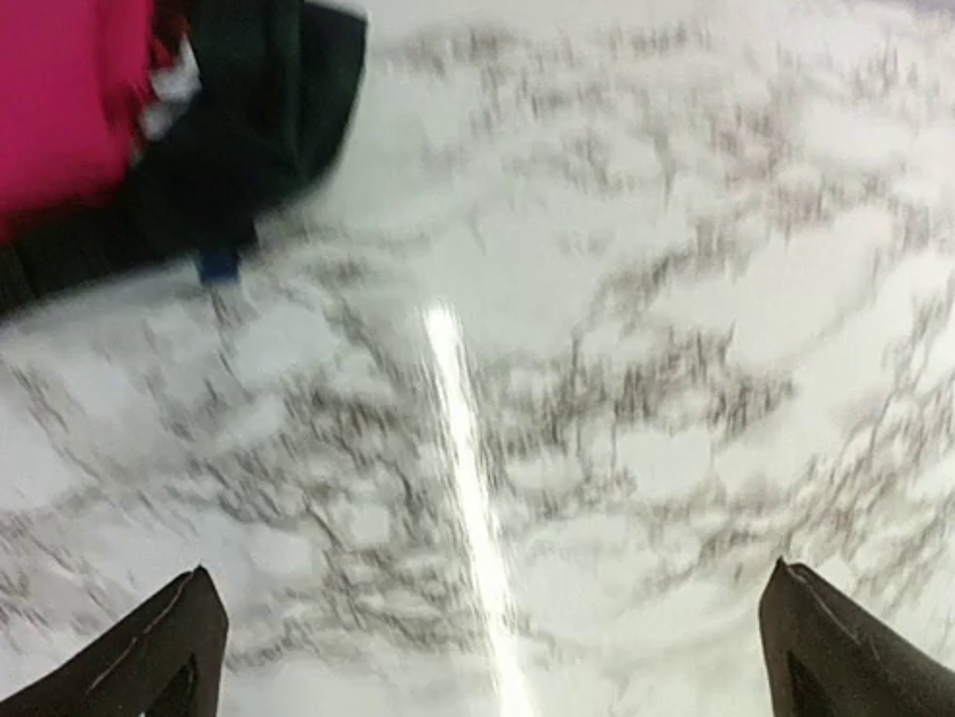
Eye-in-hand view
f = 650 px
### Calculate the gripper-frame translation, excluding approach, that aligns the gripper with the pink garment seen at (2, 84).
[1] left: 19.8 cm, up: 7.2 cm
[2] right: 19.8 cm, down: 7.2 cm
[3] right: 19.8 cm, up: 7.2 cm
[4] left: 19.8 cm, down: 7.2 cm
1

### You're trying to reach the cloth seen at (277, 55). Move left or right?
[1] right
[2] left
2

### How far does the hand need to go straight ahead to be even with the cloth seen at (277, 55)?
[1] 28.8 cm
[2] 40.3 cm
1

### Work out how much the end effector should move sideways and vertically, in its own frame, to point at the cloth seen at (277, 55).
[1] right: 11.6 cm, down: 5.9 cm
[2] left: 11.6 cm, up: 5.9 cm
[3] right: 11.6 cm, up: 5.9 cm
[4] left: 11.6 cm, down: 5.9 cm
2

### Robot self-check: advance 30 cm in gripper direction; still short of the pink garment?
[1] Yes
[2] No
2

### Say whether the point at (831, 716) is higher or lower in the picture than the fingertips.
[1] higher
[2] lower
2

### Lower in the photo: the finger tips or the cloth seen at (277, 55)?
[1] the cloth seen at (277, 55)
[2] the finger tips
2

